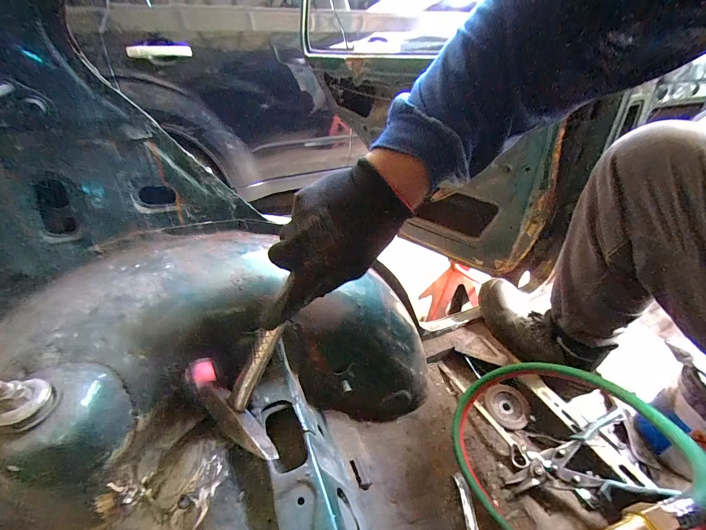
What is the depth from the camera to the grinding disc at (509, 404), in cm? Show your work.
Opposite edges: (488, 387), (526, 425)
Physical span across the view ≈ 10.9 cm
Span in the image = √((526 - 488)² + (425 - 387)²) = 54 px
Focal length ≈ 320 px
Depth = focal length × physical span / span in the image = 320 × 10.9 / 54 = 64.6 cm
